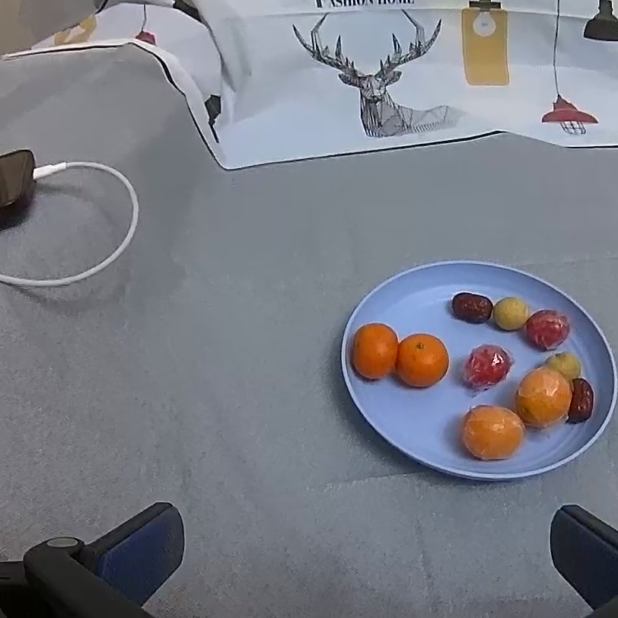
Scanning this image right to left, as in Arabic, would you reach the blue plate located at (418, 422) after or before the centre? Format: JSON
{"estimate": "before"}

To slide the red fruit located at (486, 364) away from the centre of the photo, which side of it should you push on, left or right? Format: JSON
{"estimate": "left"}

